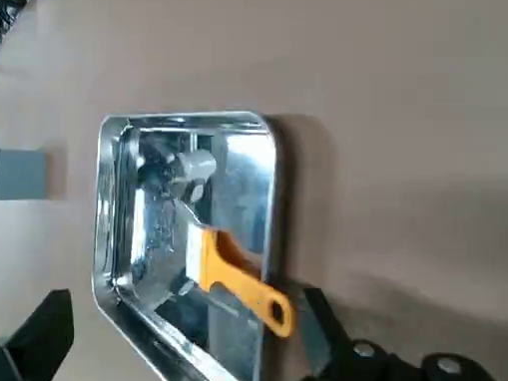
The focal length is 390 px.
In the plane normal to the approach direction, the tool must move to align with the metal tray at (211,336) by one centimetre right and nine centimetres down.
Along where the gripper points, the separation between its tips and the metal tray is twelve centimetres.
